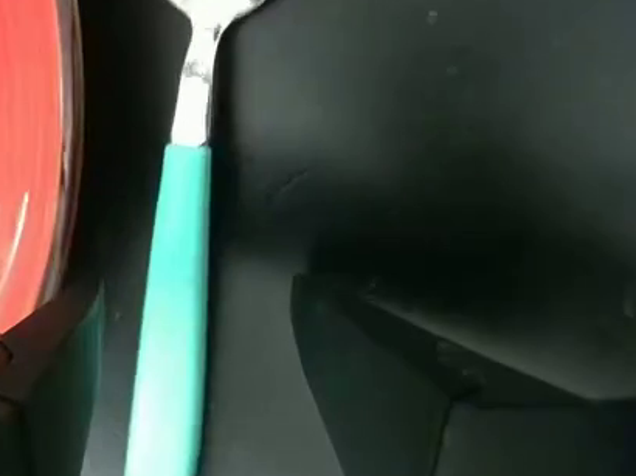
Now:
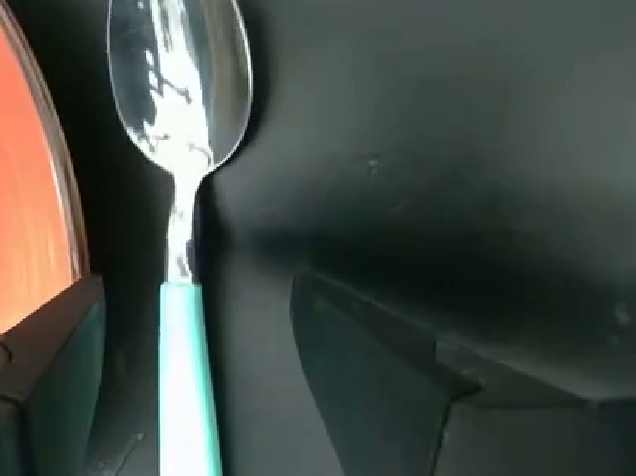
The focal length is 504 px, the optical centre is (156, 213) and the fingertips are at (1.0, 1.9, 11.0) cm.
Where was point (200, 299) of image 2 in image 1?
[209, 172]
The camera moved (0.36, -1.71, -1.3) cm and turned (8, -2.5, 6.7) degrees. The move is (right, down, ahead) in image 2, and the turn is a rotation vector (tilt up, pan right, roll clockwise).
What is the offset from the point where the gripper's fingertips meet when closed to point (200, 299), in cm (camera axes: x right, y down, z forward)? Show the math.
Same point in image 1: (209, 172)
Lens distortion: small
Without the rotation = (209, 172) rotated by (-8, 2.5, -6.7) degrees = (230, 235)
Disparity in y = 235 - 299 = -64 px
Pixels from centre = 235 - 213 = 22 px
Depth = (focal length * move down - pixels from centre * move ahead) / disparity = (504 * (-1.71) - 22 * (-1.3)) / (-64) = (-861.84 - (-28.6)) / (-64) = -833.24 / (-64) = 13.0 cm
Right of the camera = (x - centre x) * depth / focal length = (200 - 156) * 13.0 / 504 = 1.1 cm
Down from the camera = (y - centre y) * depth / focal length = (299 - 213) * 13.0 / 504 = 2.2 cm
Offset = (right, down, depth) - fingertips = (1.1, 2.2, 13.0) - (1.0, 1.9, 11.0) = (0.1, 0.3, 2.0) cm
Would closing now pinch that exact spot? no
